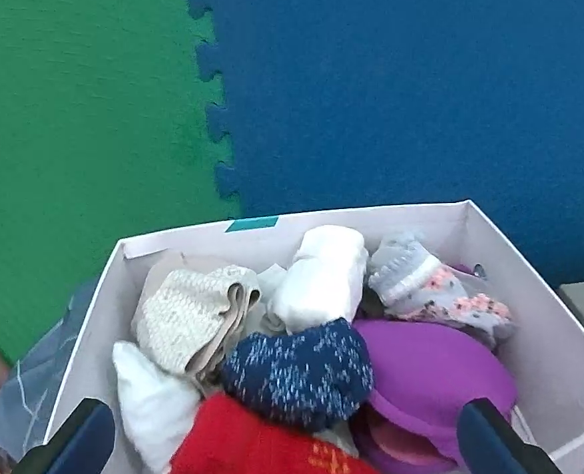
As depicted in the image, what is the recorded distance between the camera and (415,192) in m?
0.50

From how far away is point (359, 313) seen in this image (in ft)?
0.97

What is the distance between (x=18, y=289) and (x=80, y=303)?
200 mm

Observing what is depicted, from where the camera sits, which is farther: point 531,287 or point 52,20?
point 52,20

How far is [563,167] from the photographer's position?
19.16 inches

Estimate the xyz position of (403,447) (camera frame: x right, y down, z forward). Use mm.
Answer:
(69, 125, 218)

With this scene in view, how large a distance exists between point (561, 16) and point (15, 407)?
866mm

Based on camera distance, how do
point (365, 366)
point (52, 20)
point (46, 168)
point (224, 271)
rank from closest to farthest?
point (365, 366)
point (224, 271)
point (52, 20)
point (46, 168)

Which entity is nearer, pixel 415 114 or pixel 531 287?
pixel 531 287

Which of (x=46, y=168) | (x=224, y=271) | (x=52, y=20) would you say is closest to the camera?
(x=224, y=271)

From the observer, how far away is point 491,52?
1.328 ft

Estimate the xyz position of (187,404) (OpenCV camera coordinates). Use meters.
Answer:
(-0.058, 0.092, 0.209)

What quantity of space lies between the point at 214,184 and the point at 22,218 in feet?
0.91

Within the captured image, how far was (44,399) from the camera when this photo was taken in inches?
16.83

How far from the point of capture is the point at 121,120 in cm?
43.6

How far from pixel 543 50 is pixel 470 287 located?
13.86 inches

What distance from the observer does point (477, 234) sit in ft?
1.02

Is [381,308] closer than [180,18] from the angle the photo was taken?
Yes

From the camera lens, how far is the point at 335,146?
0.47m

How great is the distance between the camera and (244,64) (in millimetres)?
414

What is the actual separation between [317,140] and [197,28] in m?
0.18

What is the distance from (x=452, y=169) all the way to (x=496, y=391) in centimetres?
34.3

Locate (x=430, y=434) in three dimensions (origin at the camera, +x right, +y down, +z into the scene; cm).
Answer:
(7.7, 10.6, 19.7)
